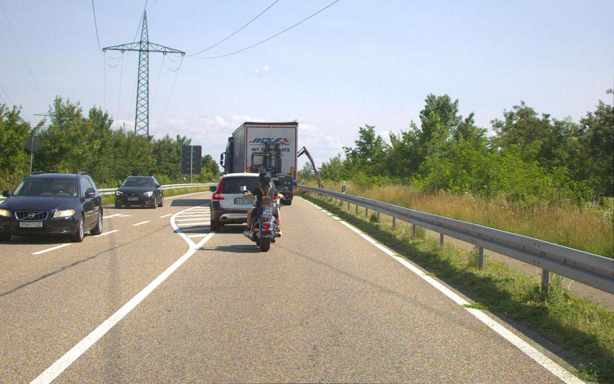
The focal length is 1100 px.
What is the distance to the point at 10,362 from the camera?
865 cm

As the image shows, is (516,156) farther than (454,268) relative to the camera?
Yes

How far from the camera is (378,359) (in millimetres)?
9020

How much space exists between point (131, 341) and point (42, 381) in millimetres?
1938

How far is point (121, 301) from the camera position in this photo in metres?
12.7

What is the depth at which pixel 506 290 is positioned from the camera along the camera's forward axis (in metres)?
13.4

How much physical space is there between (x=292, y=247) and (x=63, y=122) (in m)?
47.9

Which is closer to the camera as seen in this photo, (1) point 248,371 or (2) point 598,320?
(1) point 248,371

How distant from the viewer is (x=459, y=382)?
26.0ft

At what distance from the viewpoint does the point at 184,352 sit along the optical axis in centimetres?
923

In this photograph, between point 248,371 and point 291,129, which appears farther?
point 291,129

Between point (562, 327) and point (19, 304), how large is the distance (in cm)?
598

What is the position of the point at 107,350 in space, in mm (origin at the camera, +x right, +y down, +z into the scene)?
(-1670, 1365, 9254)

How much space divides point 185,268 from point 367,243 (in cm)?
750

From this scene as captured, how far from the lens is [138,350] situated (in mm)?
9284

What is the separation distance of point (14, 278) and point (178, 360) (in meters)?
7.06

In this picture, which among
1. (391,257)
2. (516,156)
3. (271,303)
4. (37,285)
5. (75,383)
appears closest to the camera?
(75,383)

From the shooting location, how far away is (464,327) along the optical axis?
1084 cm

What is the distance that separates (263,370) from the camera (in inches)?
329

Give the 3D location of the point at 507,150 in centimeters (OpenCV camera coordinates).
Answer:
(957, -177, 5165)

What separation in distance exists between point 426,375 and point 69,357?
289 centimetres

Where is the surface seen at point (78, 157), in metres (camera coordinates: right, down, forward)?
(-14.20, -1.88, 68.83)

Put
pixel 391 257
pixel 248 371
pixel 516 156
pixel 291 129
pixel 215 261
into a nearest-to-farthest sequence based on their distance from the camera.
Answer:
pixel 248 371 < pixel 215 261 < pixel 391 257 < pixel 516 156 < pixel 291 129
